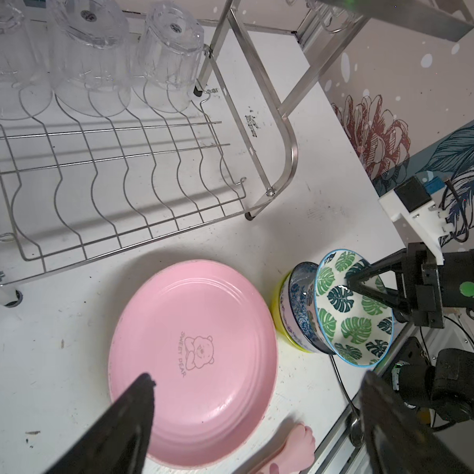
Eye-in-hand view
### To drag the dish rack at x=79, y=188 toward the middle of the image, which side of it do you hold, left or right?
Right.

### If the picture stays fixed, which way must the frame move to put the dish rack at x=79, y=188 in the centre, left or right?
Left.

